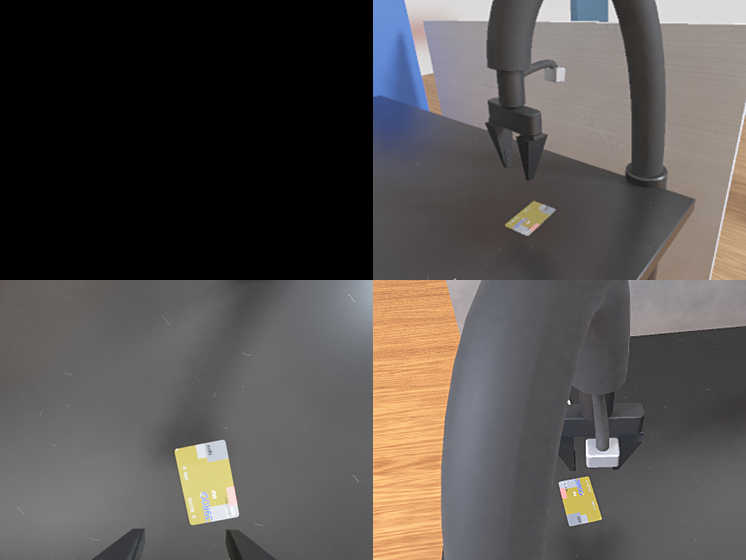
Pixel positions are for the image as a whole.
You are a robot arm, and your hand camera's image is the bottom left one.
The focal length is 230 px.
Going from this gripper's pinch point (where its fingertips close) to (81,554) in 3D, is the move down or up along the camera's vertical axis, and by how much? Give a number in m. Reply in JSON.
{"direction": "down", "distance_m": 0.071}

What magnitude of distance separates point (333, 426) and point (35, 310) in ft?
1.06

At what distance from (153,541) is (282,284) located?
0.29 metres

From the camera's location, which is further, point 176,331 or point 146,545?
point 146,545

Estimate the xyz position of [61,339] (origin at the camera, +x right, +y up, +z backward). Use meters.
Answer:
(-0.126, 0.080, -0.225)

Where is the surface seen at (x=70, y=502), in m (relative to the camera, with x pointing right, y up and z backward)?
(-0.126, -0.089, -0.244)

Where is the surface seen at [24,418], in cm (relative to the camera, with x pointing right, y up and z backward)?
(-16.9, 0.2, -23.5)

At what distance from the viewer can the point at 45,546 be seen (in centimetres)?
25.1

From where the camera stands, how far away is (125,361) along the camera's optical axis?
0.23 meters

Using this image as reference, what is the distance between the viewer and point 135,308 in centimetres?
22.1

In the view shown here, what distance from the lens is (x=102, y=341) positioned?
225mm

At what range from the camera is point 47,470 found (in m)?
0.24

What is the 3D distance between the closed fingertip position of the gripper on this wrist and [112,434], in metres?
0.13

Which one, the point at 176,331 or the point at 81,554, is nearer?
the point at 176,331

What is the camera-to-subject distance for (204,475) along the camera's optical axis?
0.24 metres

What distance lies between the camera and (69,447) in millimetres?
238

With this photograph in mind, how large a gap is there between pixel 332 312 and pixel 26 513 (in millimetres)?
380

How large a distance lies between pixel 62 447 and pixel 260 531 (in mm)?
230

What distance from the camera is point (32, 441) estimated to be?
23.7cm

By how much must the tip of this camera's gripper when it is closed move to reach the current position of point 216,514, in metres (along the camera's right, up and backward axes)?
(0.033, -0.023, -0.089)

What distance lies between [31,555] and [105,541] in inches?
3.38

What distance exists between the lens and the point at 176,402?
0.757 ft

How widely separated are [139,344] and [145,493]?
15.6cm

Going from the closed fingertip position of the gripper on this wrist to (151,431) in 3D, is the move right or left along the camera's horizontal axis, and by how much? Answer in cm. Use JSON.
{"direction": "left", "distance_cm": 3.5}
